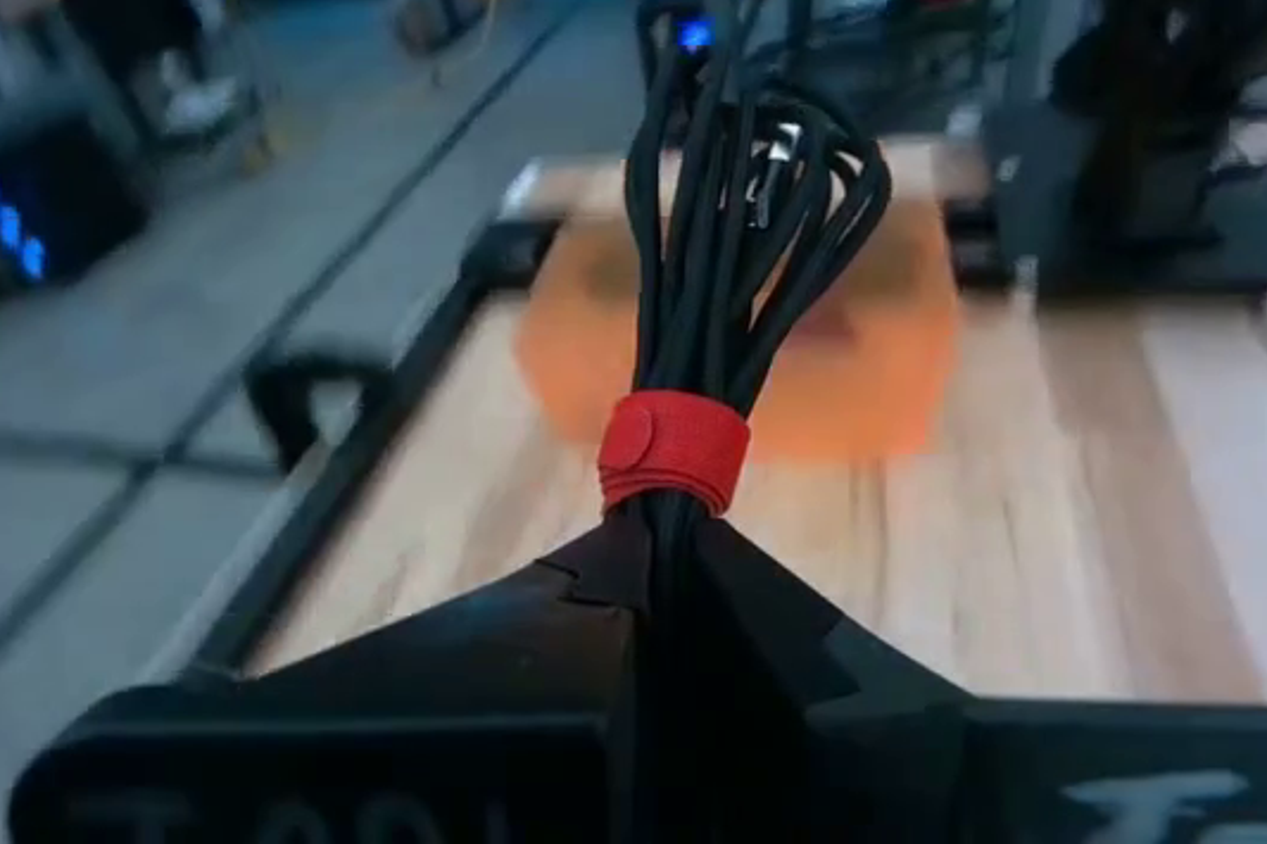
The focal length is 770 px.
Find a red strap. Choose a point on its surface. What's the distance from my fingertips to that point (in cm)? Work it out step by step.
Where the fingertips would meet: pixel (661, 558), depth ≈ 11.0 cm
Red strap: pixel (673, 438), depth ≈ 10.3 cm
Ahead = object depth - fingertip depth = 10.3 - 11.0 = -0.7 cm
Right of the fingertips ≈ 0.1 cm
Down from the fingertips ≈ -1.7 cm
Straight-line distance = sqrt(ahead^2 + right^2 + down^2) = sqrt((-0.7)^2 + 0.1^2 + (-1.7)^2) = 1.8 cm
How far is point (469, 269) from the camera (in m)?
0.49
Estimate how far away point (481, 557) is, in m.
0.34
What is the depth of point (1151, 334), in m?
0.35
